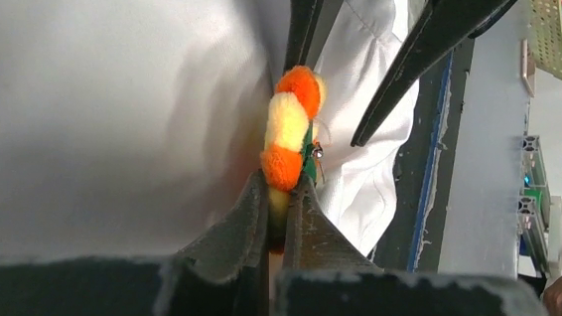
- the garment at <86, 17> along-axis offset from the gripper tips: 1.4 cm
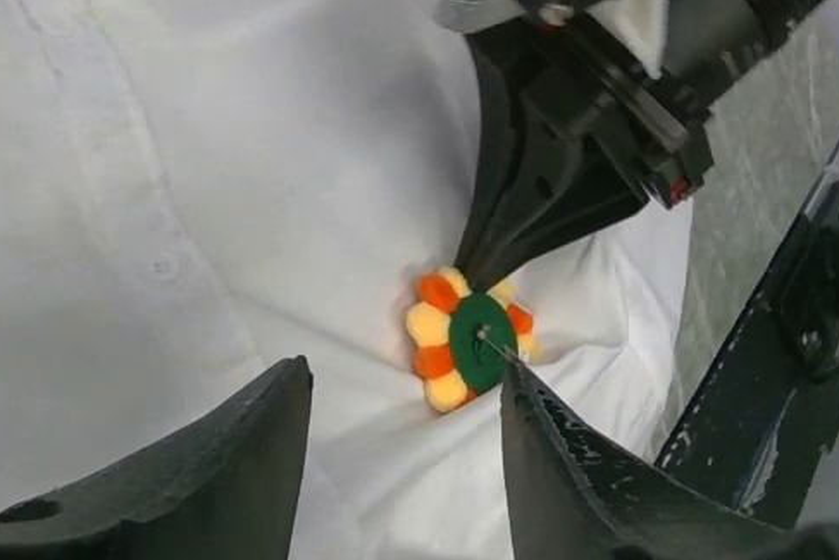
- the garment at <93, 104> along-axis offset from the gripper tips: 10.9 cm
